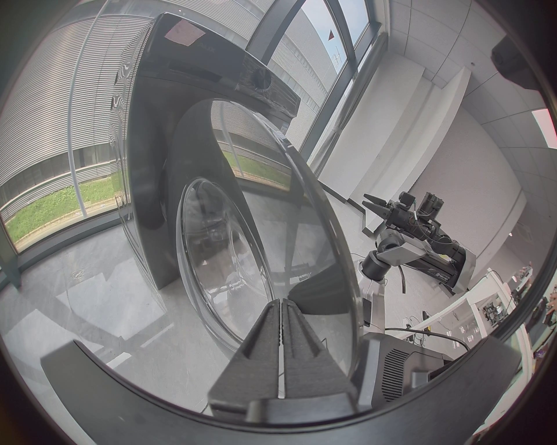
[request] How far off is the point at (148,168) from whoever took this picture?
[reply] The point at (148,168) sits about 9.9 inches away.
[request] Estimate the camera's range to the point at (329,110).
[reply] It's roughly 70.0 inches from the lens.
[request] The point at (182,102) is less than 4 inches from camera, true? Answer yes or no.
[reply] no
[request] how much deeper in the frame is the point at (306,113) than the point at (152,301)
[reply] I'd say 43.7 inches.
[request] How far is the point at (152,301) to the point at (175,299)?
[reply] Best guess: 4.0 inches.
